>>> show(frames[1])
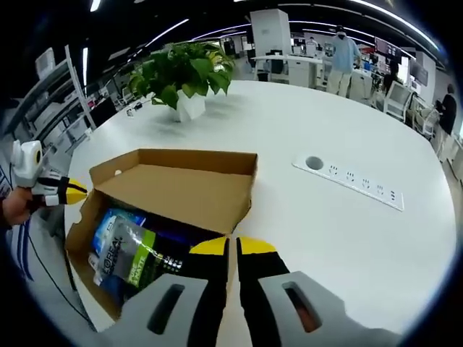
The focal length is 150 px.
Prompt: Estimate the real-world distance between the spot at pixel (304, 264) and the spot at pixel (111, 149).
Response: I'd say 30.6 inches.

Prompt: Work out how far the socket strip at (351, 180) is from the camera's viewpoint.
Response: I'd estimate 9.5 inches.

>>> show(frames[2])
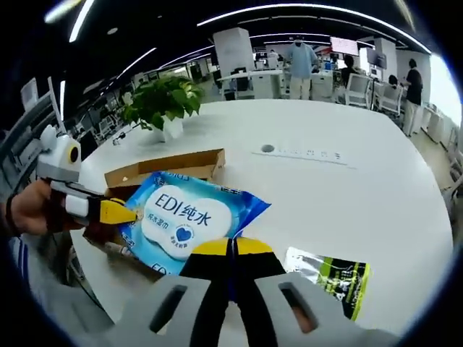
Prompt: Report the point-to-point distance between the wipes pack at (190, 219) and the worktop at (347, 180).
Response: I'd say 13.8 inches.

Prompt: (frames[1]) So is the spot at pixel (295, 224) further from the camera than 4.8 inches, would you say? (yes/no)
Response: Yes.

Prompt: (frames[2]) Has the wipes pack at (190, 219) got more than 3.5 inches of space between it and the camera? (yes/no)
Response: Yes.

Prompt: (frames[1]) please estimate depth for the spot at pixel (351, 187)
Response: Roughly 9.1 inches from the viewpoint.

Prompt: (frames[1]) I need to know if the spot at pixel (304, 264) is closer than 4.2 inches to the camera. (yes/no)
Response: No.

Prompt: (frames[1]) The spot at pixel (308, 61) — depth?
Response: I'd say 75.0 inches.

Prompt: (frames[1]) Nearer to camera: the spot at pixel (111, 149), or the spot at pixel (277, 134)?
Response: I'd say the spot at pixel (277, 134).

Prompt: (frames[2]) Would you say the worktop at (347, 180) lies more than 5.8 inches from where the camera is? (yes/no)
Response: Yes.

